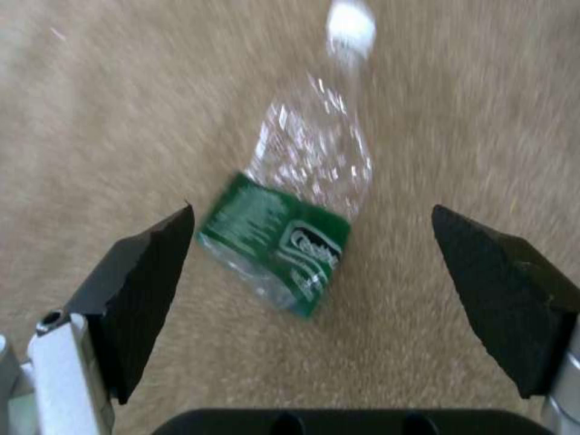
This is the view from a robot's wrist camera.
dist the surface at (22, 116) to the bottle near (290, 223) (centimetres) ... 25.8
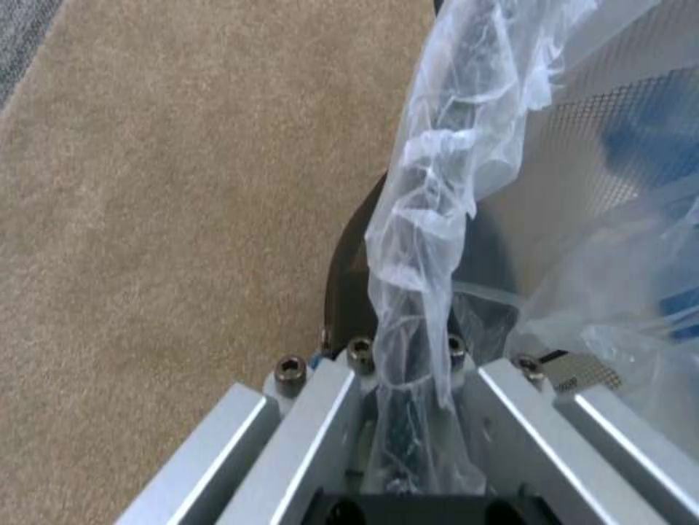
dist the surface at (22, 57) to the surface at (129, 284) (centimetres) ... 25.0
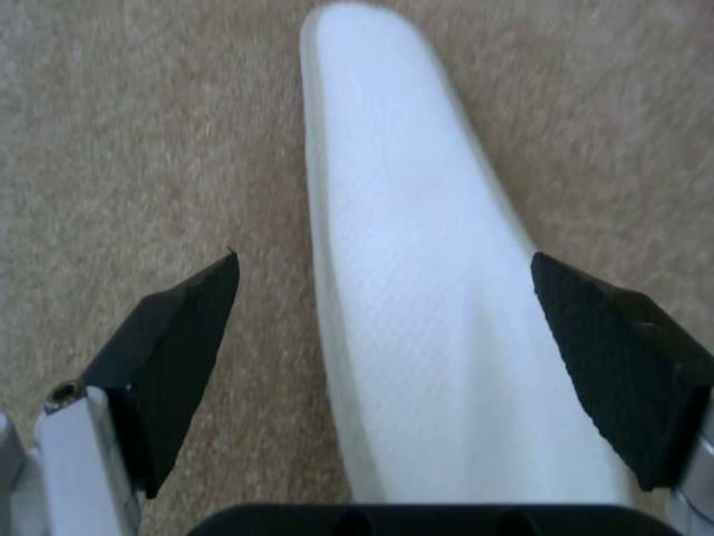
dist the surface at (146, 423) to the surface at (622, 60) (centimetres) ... 29.0
